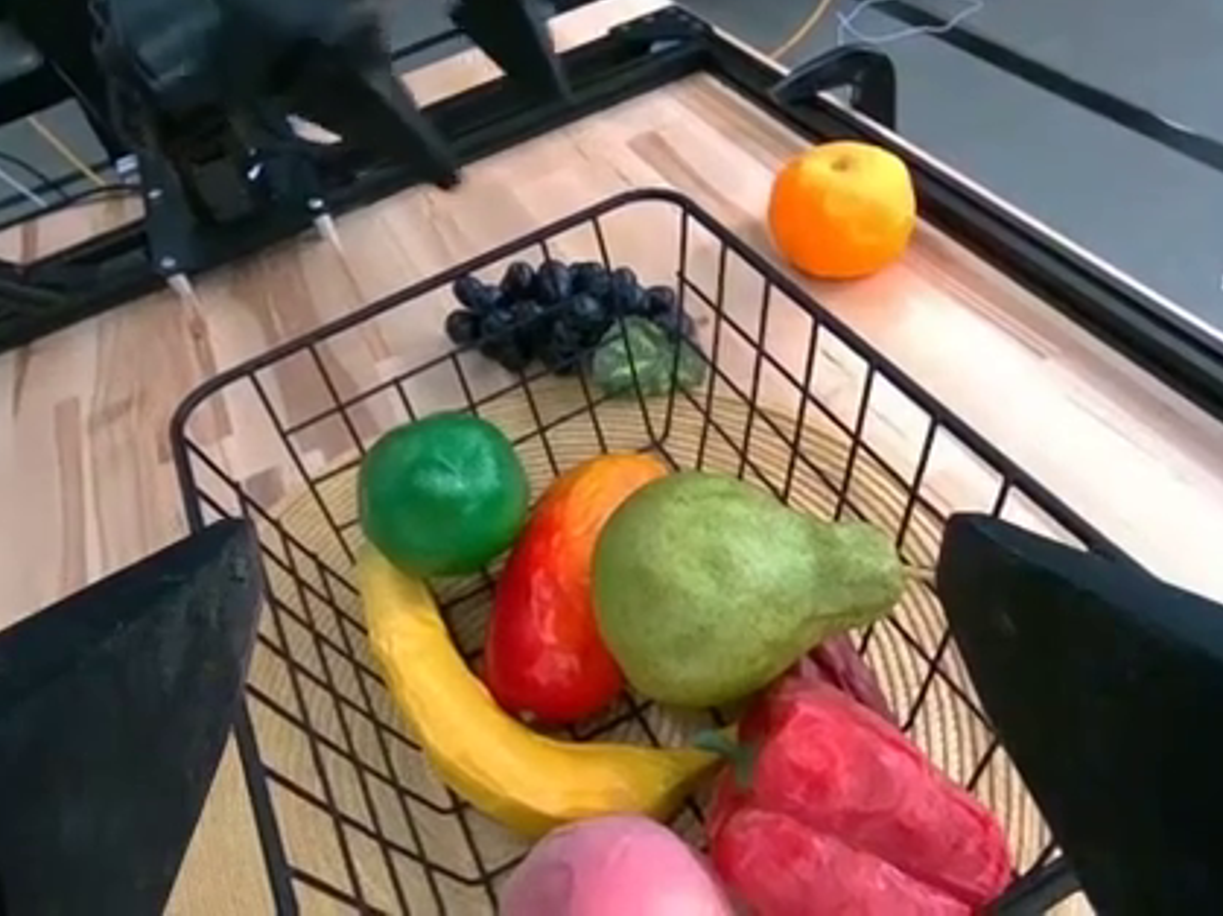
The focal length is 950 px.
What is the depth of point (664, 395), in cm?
48.0
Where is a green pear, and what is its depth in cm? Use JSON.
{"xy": [725, 581], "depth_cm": 29.1}
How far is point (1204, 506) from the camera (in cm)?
37.7
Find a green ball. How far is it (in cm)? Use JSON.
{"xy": [445, 485], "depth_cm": 35.2}
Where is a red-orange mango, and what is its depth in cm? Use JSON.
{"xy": [553, 608], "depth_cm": 34.4}
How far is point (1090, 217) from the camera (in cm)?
182.7
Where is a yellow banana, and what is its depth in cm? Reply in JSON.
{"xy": [448, 713], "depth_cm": 33.9}
